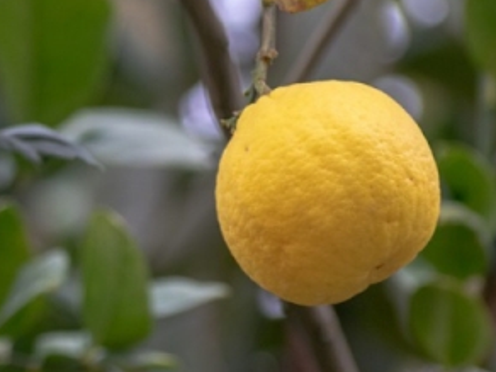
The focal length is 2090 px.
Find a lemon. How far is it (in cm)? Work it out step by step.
Location: (326, 191)
Edges: (243, 270), (406, 112)
Apparent span = √((406 − 243)² + (270 − 112)²) = 227 px
Actual span ≈ 6.9 cm
Depth = focal length × actual span ÷ apparent span = 2090 × 6.9 ÷ 227 = 63.5 cm
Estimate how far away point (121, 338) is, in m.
0.96
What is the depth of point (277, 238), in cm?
63.9
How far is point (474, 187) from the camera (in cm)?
101.5
